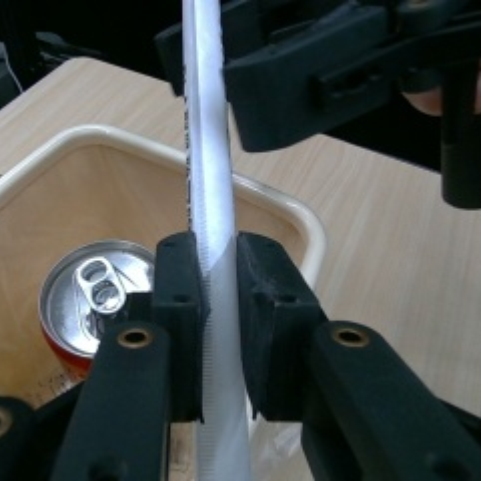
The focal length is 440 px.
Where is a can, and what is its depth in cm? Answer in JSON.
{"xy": [103, 271], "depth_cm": 18.2}
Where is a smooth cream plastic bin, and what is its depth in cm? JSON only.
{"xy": [95, 189], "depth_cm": 27.1}
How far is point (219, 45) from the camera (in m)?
0.141
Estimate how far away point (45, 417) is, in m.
0.065
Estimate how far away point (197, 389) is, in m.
0.079
